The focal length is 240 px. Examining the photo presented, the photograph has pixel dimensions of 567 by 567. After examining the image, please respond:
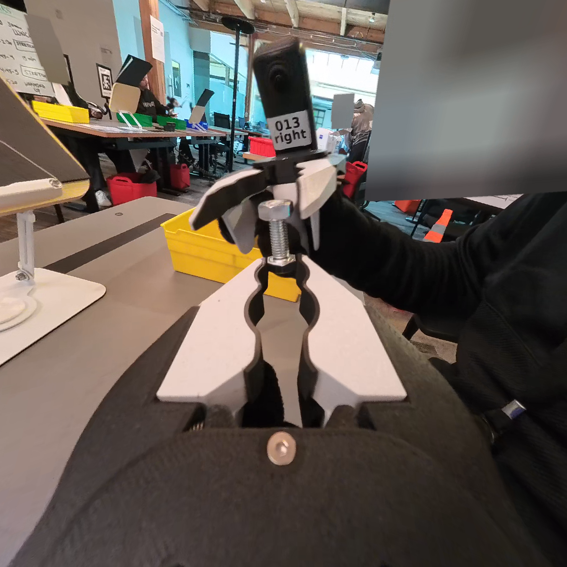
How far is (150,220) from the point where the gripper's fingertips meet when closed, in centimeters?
68.9

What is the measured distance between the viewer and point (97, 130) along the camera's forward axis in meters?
1.827

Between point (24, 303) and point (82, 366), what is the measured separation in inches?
6.38

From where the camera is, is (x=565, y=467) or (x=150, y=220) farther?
(x=150, y=220)

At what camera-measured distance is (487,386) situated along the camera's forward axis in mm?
229

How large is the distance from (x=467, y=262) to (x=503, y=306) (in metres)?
0.091

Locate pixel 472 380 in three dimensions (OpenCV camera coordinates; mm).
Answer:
(194, 100, 243)

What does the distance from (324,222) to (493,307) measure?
20.9 centimetres

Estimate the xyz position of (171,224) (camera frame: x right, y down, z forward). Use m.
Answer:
(-0.219, -0.114, 0.464)

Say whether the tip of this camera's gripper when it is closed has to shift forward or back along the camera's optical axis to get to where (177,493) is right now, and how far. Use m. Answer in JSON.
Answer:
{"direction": "back", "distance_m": 0.108}

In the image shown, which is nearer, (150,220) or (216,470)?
(216,470)

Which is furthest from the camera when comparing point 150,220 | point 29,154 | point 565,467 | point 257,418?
point 150,220

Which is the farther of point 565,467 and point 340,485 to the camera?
point 565,467

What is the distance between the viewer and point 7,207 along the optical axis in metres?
0.278

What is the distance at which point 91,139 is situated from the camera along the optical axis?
2.031 metres

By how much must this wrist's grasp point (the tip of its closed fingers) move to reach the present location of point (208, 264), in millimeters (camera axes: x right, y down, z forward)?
(-148, -21, 317)

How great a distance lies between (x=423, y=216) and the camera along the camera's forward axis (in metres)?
2.774

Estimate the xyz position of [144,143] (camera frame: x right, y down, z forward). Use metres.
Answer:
(-1.342, -1.347, 2.292)

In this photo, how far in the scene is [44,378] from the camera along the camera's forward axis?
0.921ft

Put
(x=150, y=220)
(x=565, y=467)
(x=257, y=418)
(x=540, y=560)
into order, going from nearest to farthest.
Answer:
1. (x=540, y=560)
2. (x=565, y=467)
3. (x=257, y=418)
4. (x=150, y=220)

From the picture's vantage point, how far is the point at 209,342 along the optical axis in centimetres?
7.9

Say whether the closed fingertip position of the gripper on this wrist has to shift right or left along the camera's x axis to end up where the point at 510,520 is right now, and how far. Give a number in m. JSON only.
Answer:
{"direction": "right", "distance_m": 0.041}

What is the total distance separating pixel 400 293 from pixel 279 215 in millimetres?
274

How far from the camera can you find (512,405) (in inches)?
7.65

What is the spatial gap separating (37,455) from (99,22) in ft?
23.616

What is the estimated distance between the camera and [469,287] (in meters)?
0.322

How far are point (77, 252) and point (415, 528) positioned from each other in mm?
657
